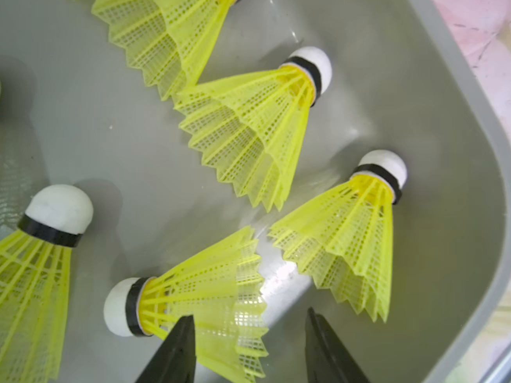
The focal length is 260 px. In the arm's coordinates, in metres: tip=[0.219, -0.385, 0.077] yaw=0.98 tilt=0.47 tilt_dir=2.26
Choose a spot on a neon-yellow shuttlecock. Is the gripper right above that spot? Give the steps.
Neon-yellow shuttlecock: pixel (333, 235)
Spot straight below the gripper: (241, 294)
Gap right in the picture ~ 0.037 m
Gap up in the picture ~ 0.030 m
Picture right, in the arm's axes = (cos(yaw), sin(yaw)) = (cos(0.98), sin(0.98)) = (0.557, 0.830)
Picture up, in the arm's axes = (-sin(yaw), cos(yaw)) = (-0.830, 0.557)
Move = gap right * picture right + gap up * picture up = 0.037 * (0.557, 0.830) + 0.030 * (-0.830, 0.557) = (-0.004, 0.047) m
Goal = tip + move = (0.219, -0.385) + (-0.004, 0.047) = (0.215, -0.338) m
Distance to move = sqrt((-0.004)**2 + 0.047**2) = 0.047 m
Lined up (within 0.02 m)? 0.047 >= 0.02, so no
